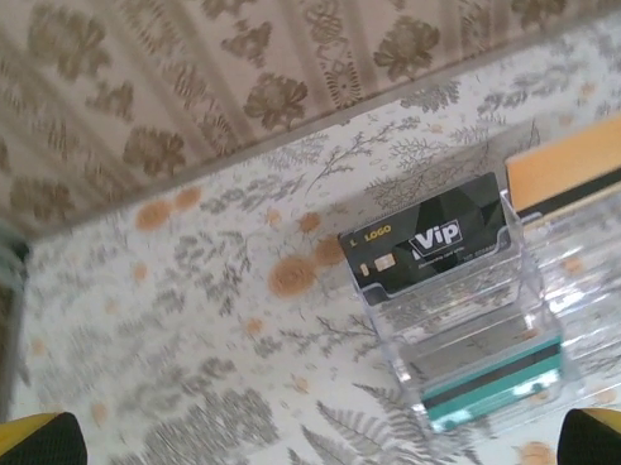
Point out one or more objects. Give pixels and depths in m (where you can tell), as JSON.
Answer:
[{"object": "teal-edged card", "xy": [491, 388], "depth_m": 0.288}, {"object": "black VIP card", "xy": [429, 244], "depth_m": 0.288}, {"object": "tan card", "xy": [579, 171], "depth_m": 0.281}, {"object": "clear plastic tray", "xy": [471, 317]}]

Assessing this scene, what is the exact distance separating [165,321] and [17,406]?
0.501 ft

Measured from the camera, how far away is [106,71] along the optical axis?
0.45 m

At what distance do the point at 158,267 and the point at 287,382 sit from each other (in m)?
0.18

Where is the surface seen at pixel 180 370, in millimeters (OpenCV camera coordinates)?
(-107, 113, 398)

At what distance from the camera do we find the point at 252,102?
510mm

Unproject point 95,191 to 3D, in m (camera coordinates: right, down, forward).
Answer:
(-0.241, -0.046, 0.554)

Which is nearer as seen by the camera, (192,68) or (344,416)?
(344,416)

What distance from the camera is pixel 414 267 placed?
294 mm

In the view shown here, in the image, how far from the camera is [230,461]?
13.54 inches

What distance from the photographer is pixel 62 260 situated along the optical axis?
51.3cm

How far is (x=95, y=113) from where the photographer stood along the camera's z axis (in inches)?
18.92

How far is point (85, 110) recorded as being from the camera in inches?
18.74

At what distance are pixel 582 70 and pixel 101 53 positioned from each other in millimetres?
429

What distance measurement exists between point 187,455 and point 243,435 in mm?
45

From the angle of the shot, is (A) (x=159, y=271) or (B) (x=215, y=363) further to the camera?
(A) (x=159, y=271)

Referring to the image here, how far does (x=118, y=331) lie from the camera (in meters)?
0.44

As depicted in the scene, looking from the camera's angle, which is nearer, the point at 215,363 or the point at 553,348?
the point at 553,348
